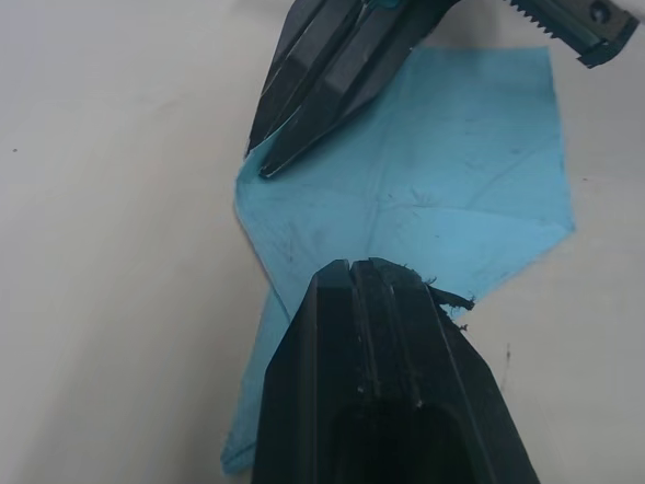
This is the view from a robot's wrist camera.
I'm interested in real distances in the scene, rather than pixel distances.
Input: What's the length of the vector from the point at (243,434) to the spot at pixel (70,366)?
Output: Approximately 1.7 in
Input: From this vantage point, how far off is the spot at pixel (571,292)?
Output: Approximately 4.0 in
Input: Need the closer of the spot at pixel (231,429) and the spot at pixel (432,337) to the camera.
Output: The spot at pixel (432,337)
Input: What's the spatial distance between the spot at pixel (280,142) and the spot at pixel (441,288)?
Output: Approximately 2.2 in
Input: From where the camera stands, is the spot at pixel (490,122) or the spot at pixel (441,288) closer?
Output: The spot at pixel (441,288)
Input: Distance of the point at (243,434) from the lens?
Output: Approximately 3.3 in
